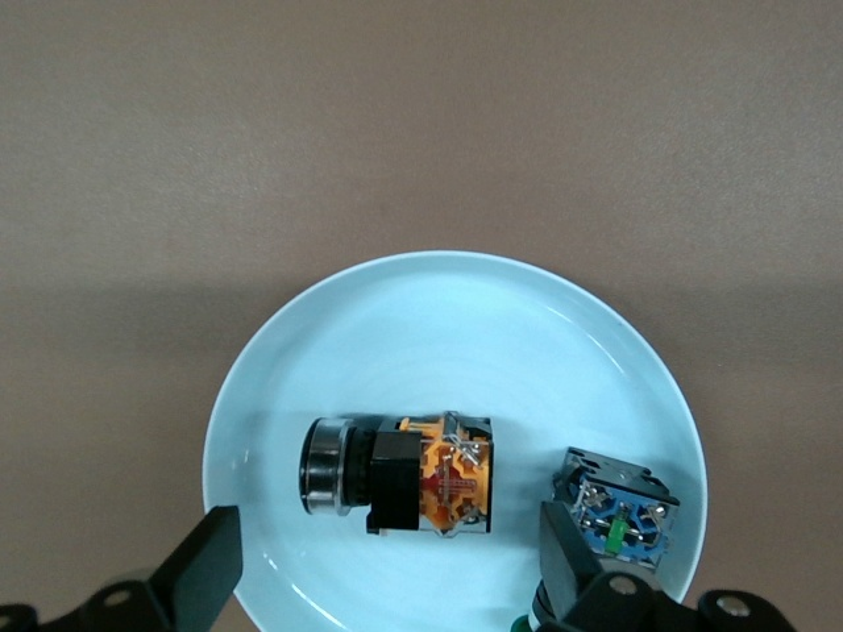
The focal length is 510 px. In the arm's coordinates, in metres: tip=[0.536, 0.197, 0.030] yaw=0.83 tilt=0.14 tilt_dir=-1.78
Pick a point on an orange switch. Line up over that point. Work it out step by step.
Orange switch: pixel (402, 473)
Going straight down, the gripper lands at: (399, 496)
Gap right in the picture ≈ 0.001 m
Gap up in the picture ≈ 0.009 m
Picture right, in the arm's axes = (cos(yaw), sin(yaw)) = (cos(0.83), sin(0.83)) = (0.675, 0.738)
Picture up, in the arm's axes = (-sin(yaw), cos(yaw)) = (-0.738, 0.675)
Move = gap right × picture right + gap up × picture up = 0.001 × (0.675, 0.738) + 0.009 × (-0.738, 0.675) = (-0.006, 0.007) m
New position = tip + move = (0.536, 0.197) + (-0.006, 0.007) = (0.530, 0.204) m
Length of the move = √((-0.006)² + 0.007²) = 0.009 m
Already lined up (within 0.02 m)? 0.009 < 0.02, so yes
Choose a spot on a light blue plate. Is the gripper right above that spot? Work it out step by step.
Light blue plate: pixel (394, 283)
Going straight down, the gripper lands at: (399, 496)
Gap right in the picture ≈ -0.005 m
Gap up in the picture ≈ 0.072 m
Picture right, in the arm's axes = (cos(yaw), sin(yaw)) = (cos(0.83), sin(0.83)) = (0.675, 0.738)
Picture up, in the arm's axes = (-sin(yaw), cos(yaw)) = (-0.738, 0.675)
Move = gap right × picture right + gap up × picture up = -0.005 × (0.675, 0.738) + 0.072 × (-0.738, 0.675) = (-0.057, 0.045) m
New position = tip + move = (0.536, 0.197) + (-0.057, 0.045) = (0.479, 0.242) m
Length of the move = √((-0.057)² + 0.045²) = 0.073 m
Lined up (within 0.02 m)? 0.073 ≥ 0.02, so no
